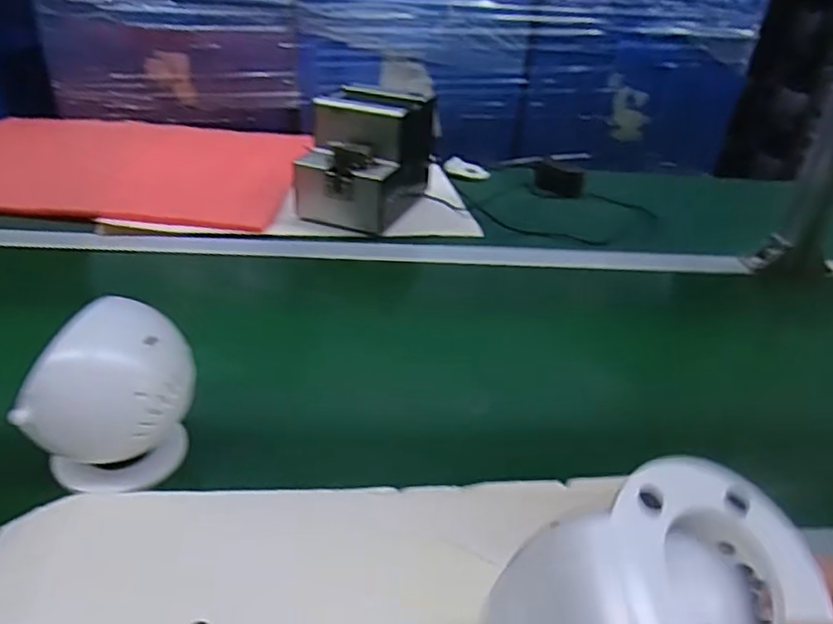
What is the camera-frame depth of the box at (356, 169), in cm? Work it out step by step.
Edge pixels: (364, 86), (364, 233)
Physical span across the view ≈ 20.1 cm
Span in the image = 233 - 86 = 147 px
Focal length ≈ 640 px
Depth = focal length * physical span / span in the image = 640 * 20.1 / 147 = 87.5 cm
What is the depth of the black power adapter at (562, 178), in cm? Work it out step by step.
Edge pixels: (534, 171), (584, 186)
Physical span across the view ≈ 8.4 cm
Span in the image = sqrt((584 - 534)^2 + (186 - 171)^2) = 52 px
Depth = focal length * physical span / span in the image = 640 * 8.4 / 52 = 103.4 cm
